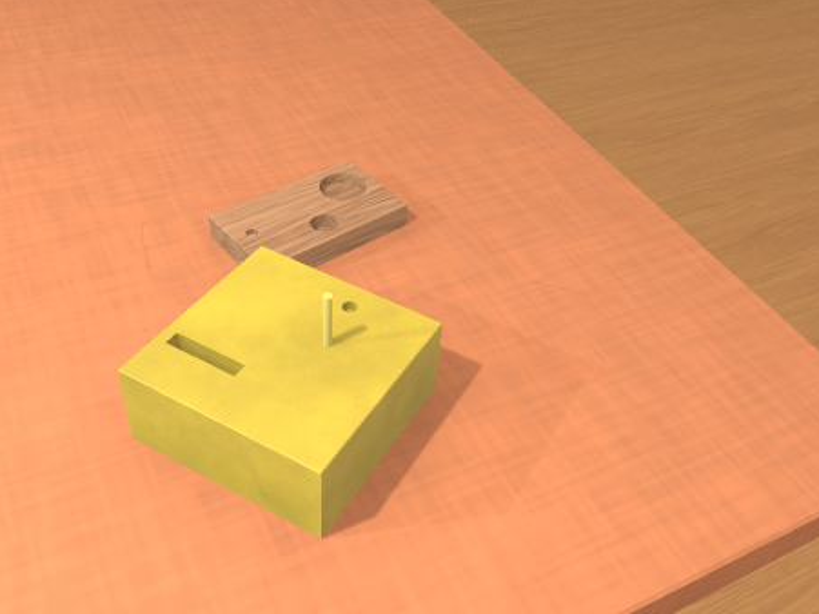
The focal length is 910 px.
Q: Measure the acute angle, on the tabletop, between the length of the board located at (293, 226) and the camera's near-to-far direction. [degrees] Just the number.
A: 47
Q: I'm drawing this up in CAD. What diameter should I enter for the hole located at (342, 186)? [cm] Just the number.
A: 3.0
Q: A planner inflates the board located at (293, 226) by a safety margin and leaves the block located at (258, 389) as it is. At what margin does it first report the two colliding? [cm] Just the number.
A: 1.8
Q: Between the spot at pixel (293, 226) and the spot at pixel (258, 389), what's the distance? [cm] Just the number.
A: 16.4
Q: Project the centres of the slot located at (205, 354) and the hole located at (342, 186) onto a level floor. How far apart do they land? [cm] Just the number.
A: 19.1
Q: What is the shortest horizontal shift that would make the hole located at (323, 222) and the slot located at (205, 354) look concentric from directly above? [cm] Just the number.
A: 15.1
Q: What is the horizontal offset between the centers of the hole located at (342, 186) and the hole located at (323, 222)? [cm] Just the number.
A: 4.0
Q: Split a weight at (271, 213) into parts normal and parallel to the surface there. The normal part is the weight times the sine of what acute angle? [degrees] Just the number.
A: 90
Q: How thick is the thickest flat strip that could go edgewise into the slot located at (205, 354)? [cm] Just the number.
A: 0.8
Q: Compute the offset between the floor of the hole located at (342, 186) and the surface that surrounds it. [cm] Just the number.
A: 0.8
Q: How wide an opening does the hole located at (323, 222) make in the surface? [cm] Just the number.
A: 1.7
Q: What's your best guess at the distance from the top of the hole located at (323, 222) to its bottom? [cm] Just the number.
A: 1.0
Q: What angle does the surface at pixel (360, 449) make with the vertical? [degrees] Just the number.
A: 0
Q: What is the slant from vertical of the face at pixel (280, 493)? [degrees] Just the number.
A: 0
